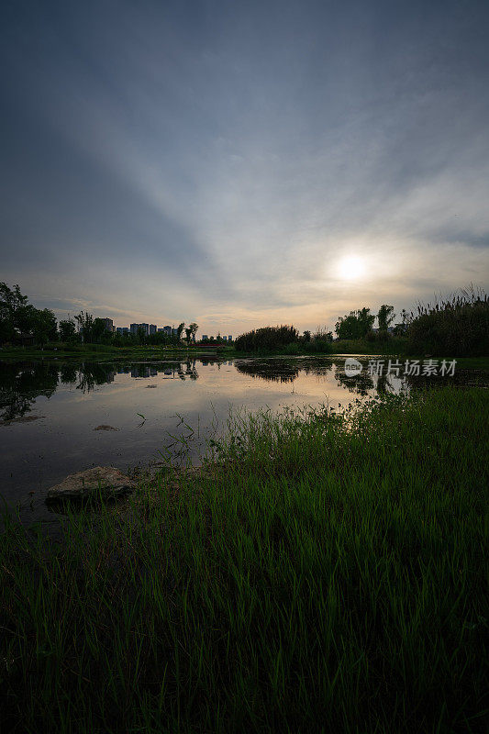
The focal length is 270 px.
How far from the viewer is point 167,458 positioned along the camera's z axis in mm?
3801

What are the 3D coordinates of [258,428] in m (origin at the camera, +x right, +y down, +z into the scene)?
(0.25, 1.10, 4.95)

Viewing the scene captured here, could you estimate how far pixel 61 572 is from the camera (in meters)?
1.86

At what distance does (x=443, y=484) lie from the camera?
265 centimetres

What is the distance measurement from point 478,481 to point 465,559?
4.64ft

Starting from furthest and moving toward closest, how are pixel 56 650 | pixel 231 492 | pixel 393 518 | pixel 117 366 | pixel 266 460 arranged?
pixel 117 366 > pixel 266 460 > pixel 231 492 > pixel 393 518 > pixel 56 650

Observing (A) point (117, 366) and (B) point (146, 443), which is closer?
(B) point (146, 443)

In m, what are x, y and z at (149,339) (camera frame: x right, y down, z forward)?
(-26.73, -7.84, 76.94)

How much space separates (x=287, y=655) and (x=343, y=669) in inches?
9.7

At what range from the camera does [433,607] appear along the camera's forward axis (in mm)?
1412

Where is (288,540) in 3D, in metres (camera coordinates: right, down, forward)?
(0.34, 1.33, 2.10)

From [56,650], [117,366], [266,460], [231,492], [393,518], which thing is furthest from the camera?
[117,366]

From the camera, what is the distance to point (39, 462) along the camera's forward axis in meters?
3.79

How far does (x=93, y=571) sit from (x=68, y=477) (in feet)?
5.69

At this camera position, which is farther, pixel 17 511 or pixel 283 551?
pixel 17 511

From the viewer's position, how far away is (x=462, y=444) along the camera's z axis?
368 centimetres

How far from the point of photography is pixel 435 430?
173 inches

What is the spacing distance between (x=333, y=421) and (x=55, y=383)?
11587 mm

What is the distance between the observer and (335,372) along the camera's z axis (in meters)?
15.1

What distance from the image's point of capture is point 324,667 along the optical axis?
1163 mm

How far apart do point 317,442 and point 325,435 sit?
438 millimetres

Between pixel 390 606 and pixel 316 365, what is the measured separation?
18054 mm

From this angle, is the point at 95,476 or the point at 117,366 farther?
the point at 117,366
